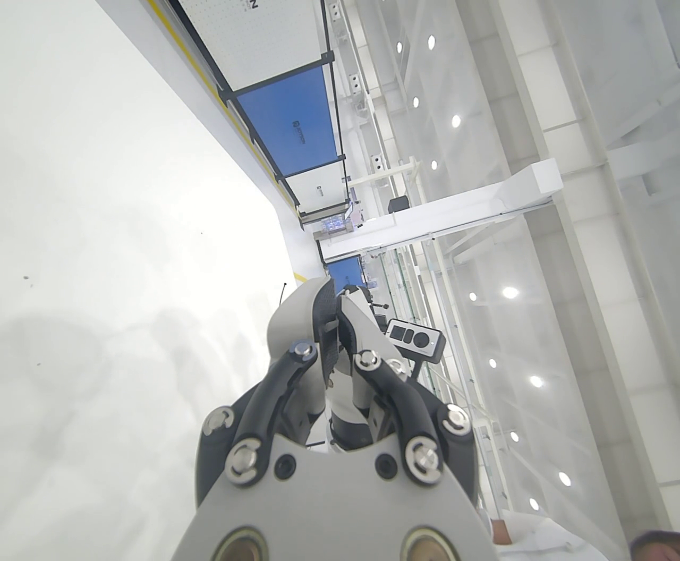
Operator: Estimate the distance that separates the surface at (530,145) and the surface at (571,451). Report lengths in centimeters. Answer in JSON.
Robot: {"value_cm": 327.7}
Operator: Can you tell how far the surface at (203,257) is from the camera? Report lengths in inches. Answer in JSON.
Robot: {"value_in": 13.0}
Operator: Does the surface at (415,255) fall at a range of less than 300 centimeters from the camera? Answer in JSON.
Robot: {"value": false}
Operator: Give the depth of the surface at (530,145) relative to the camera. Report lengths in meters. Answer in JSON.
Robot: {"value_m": 2.217}
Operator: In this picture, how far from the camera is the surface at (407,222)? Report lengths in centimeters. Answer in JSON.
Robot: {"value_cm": 264.1}
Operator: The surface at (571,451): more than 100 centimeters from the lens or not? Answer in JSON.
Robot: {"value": true}
